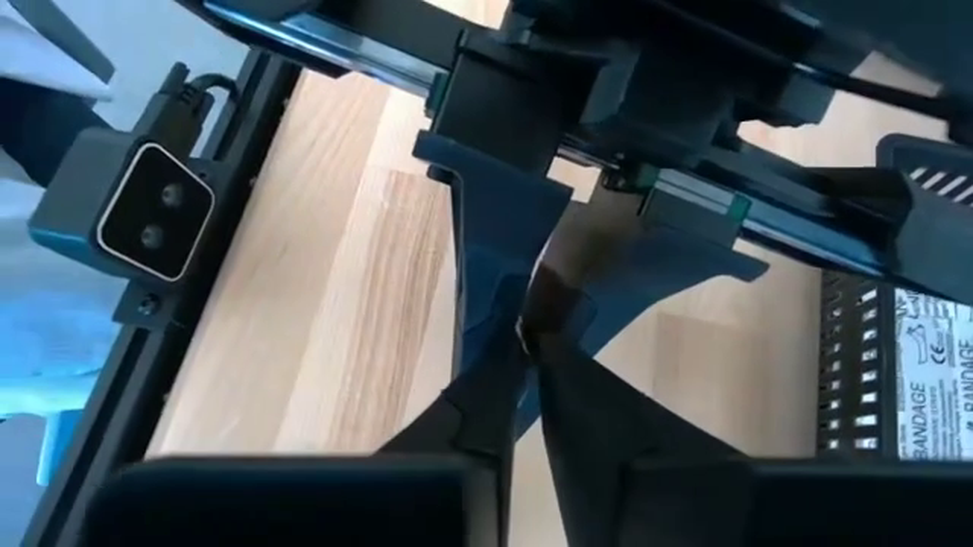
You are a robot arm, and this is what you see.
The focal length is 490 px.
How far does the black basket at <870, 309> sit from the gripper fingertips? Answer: around 0.123 m
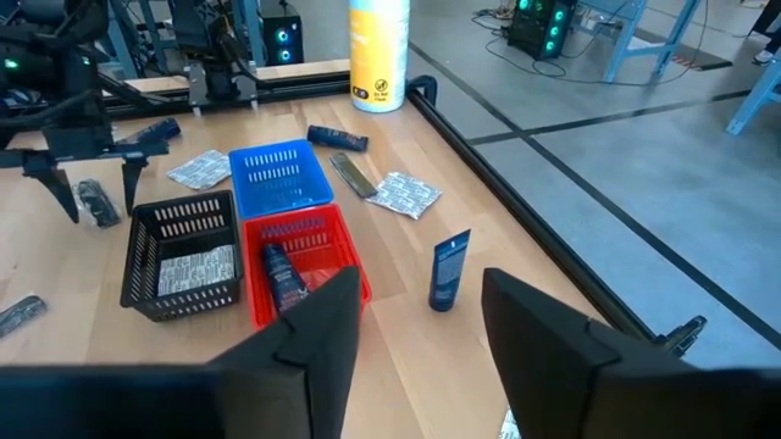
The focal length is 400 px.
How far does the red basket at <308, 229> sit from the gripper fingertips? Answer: around 0.390 m
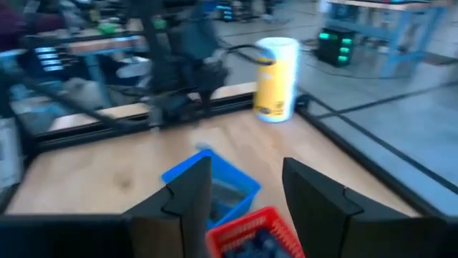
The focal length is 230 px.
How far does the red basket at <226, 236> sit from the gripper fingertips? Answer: around 0.274 m
